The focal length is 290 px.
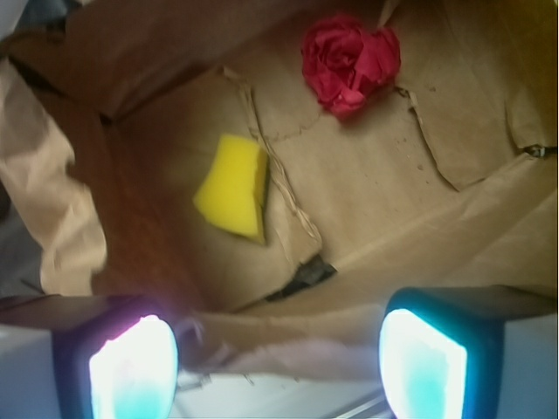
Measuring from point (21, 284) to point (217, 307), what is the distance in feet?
0.788

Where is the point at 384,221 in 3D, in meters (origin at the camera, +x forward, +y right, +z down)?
(0.216, 0.090, 0.006)

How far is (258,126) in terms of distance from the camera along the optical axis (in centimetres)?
21.9

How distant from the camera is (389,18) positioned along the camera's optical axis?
0.203 m

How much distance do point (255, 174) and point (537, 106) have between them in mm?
202

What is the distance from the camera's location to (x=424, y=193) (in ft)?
0.704

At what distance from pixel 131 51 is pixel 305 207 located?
0.156 metres

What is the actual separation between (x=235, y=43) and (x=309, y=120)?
82 millimetres

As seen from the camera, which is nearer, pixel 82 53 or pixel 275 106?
pixel 82 53

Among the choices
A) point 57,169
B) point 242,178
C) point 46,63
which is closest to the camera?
point 57,169

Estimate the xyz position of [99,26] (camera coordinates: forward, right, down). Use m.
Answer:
(0.141, -0.088, -0.098)

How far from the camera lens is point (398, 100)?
21.8 centimetres

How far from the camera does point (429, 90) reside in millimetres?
213

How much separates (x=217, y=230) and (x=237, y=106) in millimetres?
94

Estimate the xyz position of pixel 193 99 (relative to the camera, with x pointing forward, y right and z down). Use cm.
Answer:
(21.3, -5.4, -8.5)

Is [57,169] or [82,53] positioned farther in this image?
[82,53]

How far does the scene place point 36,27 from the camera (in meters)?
0.096

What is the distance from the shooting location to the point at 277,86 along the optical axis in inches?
8.70

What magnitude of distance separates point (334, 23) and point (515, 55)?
0.446 feet

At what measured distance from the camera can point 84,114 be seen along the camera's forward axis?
0.169 m

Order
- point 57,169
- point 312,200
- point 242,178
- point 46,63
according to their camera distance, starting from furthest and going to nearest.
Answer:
point 312,200
point 242,178
point 46,63
point 57,169

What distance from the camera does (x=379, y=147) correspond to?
8.63 inches

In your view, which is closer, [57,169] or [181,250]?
[57,169]
